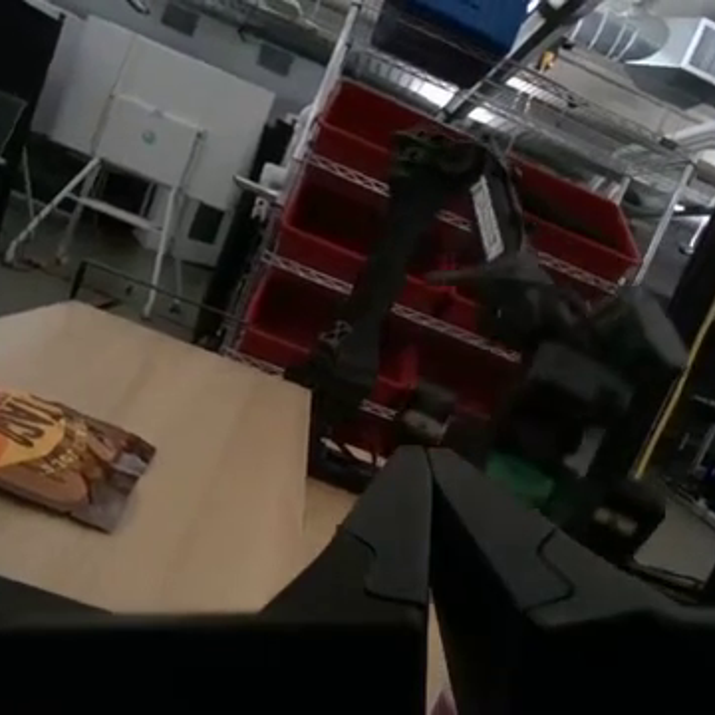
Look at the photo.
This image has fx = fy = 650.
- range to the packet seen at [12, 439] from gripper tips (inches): 7
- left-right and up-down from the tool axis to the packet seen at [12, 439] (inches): 6 to the left, 2 down
